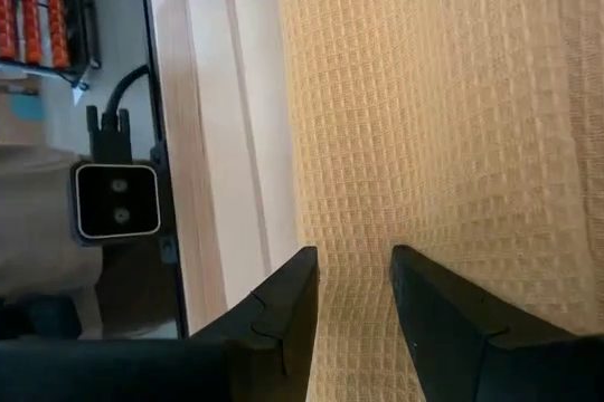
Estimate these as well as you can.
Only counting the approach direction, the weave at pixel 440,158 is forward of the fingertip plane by 0.3 inches.
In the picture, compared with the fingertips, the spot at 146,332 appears lower.
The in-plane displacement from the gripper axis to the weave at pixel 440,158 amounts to 0.9 inches to the right and 1.2 inches up.
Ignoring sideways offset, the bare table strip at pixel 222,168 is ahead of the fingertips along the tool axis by 3.5 inches.
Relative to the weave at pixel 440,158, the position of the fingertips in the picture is lower.
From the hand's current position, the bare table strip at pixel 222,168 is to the left.
